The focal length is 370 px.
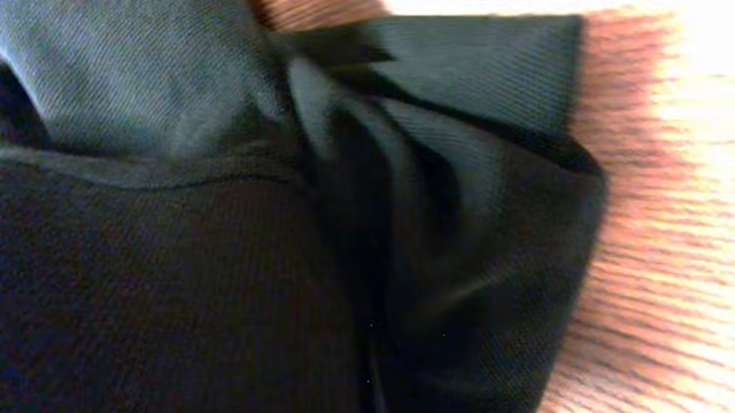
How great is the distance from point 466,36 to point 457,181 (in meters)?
0.031

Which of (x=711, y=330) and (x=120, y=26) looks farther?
(x=120, y=26)

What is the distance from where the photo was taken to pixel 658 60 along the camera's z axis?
0.203ft

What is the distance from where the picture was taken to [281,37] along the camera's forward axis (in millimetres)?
108

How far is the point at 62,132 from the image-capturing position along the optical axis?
4.84 inches

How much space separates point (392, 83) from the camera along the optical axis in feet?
0.287

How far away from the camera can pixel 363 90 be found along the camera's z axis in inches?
3.60

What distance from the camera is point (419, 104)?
0.085m

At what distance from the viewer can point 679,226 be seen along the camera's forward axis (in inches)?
2.58

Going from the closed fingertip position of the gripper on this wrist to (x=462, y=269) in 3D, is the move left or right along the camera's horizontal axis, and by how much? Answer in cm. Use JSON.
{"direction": "right", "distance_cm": 2.1}

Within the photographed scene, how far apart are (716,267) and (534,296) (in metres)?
0.030

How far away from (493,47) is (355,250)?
0.179ft

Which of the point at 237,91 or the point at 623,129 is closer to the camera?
the point at 623,129

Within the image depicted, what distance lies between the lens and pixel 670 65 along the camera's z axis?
6.1 centimetres

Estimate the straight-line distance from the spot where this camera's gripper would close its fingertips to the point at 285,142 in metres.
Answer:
0.056

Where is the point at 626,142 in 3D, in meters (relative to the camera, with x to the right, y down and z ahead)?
(0.048, -0.011, 0.067)

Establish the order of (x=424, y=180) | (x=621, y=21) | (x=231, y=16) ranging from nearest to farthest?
(x=621, y=21) → (x=424, y=180) → (x=231, y=16)

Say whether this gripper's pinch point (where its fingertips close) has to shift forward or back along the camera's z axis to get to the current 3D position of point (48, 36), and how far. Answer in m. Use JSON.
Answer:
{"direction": "forward", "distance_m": 0.021}

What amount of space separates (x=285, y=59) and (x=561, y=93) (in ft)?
0.234

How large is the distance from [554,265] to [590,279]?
0.41 inches

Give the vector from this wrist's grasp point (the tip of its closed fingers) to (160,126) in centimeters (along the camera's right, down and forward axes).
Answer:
(-6.3, -5.9, 2.0)

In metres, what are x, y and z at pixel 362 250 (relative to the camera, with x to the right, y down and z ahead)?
(0.000, 0.011, 0.093)

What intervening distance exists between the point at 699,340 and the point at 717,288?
0.035 feet

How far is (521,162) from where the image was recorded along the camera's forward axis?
0.236 ft

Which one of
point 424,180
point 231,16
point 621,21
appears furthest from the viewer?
point 231,16

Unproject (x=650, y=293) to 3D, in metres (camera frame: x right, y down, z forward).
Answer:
(0.055, 0.017, 0.071)

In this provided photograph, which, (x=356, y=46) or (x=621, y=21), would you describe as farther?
(x=356, y=46)
